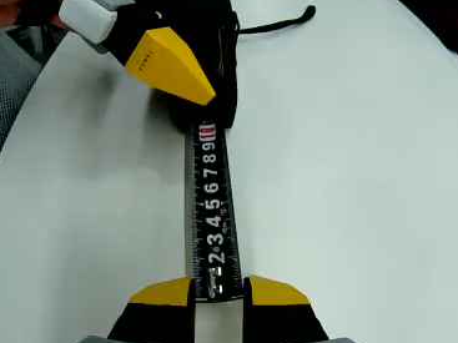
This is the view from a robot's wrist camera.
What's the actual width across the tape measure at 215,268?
2.1 cm
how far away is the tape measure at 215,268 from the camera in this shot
11.2 cm
